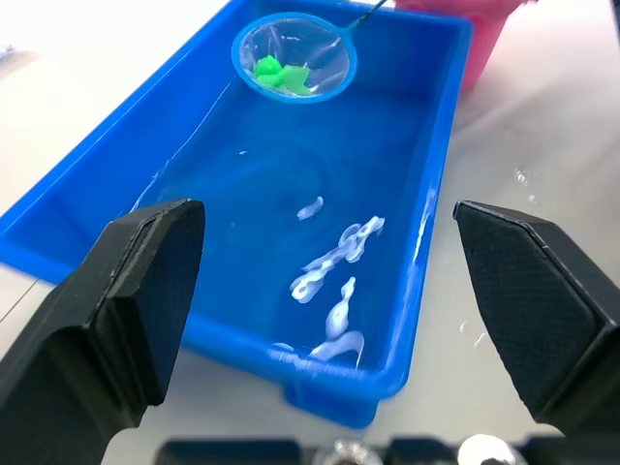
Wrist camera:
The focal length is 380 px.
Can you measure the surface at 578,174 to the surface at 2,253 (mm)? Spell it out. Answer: three hundred seventy-five millimetres
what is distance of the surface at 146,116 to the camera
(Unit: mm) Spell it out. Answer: two hundred forty-two millimetres
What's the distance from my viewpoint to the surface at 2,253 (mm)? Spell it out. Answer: one hundred sixty-five millimetres
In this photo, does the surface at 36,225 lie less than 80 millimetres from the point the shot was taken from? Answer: no
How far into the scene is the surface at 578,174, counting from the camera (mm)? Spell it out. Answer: two hundred ninety-two millimetres
